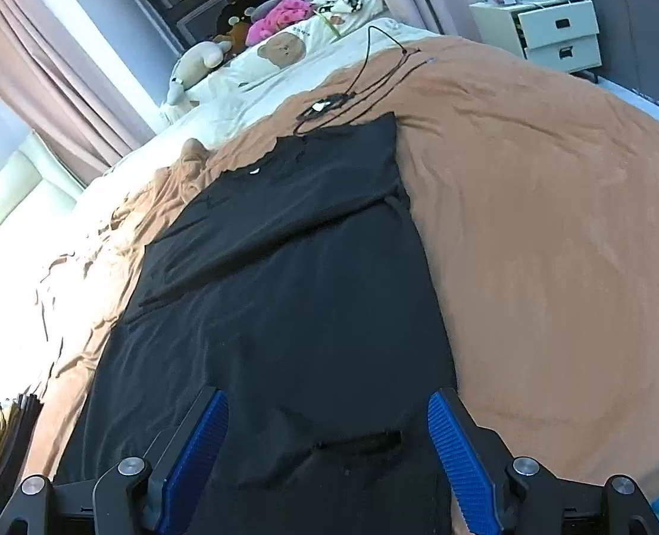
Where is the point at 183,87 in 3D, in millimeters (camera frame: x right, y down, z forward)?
(-638, -808, 1430)

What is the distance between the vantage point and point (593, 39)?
0.94 m

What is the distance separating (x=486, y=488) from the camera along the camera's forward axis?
0.07 meters

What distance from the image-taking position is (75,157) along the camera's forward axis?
1.60 m

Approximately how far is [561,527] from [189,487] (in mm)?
85

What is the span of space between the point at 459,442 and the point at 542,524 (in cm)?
3.5

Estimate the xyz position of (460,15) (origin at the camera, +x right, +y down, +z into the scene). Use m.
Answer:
(0.554, -1.089, 1.254)

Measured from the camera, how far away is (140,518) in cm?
5.6

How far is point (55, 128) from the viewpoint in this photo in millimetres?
1424

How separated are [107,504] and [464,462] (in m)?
0.08

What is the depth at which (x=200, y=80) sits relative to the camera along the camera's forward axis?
4.709ft

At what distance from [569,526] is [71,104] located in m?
2.09

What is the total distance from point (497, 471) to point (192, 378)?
1.091ft

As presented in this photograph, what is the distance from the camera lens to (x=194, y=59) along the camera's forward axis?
139.2cm

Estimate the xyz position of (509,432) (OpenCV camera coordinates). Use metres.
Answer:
(0.113, 0.101, 0.196)

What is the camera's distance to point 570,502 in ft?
0.20

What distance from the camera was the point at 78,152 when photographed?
1577 mm

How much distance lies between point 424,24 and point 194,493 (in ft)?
5.49
